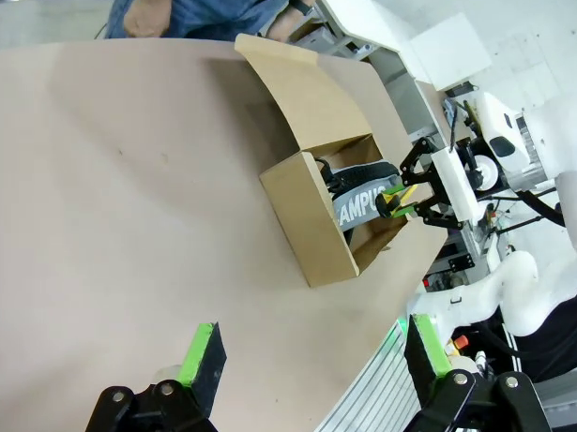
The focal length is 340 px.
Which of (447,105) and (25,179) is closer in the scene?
(25,179)

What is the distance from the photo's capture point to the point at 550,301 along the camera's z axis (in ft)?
2.03

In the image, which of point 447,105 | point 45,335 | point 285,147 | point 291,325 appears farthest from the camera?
point 447,105

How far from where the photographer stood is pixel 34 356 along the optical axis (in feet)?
0.72

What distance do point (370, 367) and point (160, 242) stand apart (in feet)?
2.03

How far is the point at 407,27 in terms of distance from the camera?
89.16 inches

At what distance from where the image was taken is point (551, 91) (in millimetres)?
2328

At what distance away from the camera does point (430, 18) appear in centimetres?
272.5

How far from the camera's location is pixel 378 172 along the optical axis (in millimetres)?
507

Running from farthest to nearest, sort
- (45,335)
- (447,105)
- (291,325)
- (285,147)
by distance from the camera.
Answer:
(447,105) > (285,147) > (291,325) > (45,335)

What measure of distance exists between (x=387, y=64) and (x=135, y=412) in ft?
10.53

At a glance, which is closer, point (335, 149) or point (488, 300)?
point (335, 149)

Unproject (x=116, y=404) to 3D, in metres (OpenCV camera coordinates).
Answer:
(-0.053, 0.058, 0.085)

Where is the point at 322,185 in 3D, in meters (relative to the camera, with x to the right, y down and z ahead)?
(0.044, -0.040, 0.437)

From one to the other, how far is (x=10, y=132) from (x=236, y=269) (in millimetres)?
306

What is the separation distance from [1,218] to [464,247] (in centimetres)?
218.4

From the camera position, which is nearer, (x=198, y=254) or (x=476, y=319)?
(x=198, y=254)

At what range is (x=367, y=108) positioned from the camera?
0.83 metres

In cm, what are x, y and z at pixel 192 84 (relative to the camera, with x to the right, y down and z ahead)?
(-13.6, -18.7, 44.8)

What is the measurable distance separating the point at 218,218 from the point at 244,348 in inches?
6.32

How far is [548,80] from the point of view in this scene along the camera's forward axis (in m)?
2.31

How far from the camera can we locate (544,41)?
7.162 ft

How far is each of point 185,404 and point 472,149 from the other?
360 mm
